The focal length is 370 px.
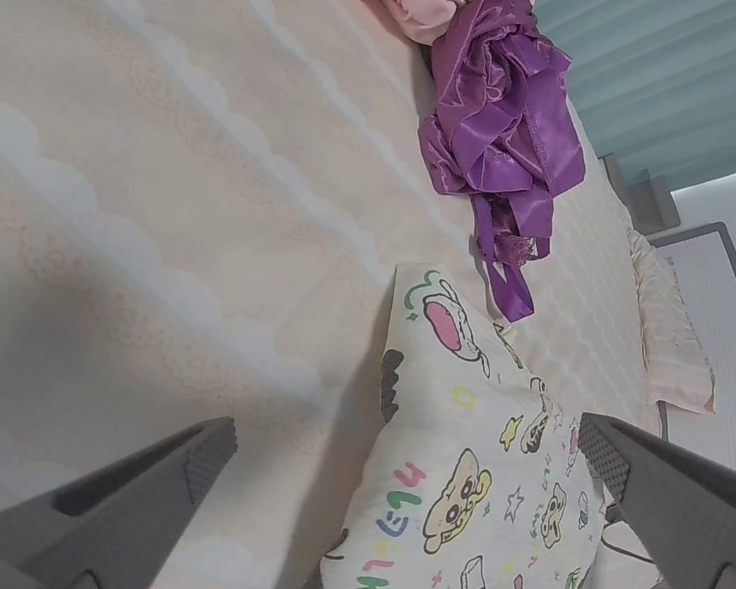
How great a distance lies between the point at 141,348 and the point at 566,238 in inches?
21.97

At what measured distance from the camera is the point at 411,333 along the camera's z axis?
0.171m

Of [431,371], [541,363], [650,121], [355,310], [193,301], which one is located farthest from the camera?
[650,121]

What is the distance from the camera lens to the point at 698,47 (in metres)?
0.875

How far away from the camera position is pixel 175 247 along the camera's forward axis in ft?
0.416

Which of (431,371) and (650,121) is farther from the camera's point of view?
(650,121)

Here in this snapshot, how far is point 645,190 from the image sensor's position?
152.2 centimetres

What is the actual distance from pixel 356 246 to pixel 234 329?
0.265ft

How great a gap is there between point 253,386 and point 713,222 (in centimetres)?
201.6

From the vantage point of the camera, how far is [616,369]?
0.610 metres

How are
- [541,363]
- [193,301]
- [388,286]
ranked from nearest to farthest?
[193,301], [388,286], [541,363]

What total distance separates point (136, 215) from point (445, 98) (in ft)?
0.732

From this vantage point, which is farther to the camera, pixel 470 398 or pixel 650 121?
pixel 650 121

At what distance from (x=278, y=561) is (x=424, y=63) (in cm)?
36.8

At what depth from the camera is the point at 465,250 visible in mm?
272

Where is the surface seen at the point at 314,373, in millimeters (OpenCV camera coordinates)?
(-23, 35, 161)

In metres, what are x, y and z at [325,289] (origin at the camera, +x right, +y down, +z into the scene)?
(-0.020, -0.002, 0.173)

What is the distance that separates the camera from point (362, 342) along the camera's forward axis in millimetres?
184

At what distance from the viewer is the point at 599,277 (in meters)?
0.636

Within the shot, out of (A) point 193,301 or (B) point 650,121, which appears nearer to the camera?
(A) point 193,301

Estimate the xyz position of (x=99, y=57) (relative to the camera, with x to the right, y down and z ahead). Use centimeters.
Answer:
(-11.0, -8.8, 10.8)

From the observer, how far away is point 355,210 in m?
0.197

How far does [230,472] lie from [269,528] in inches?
1.11
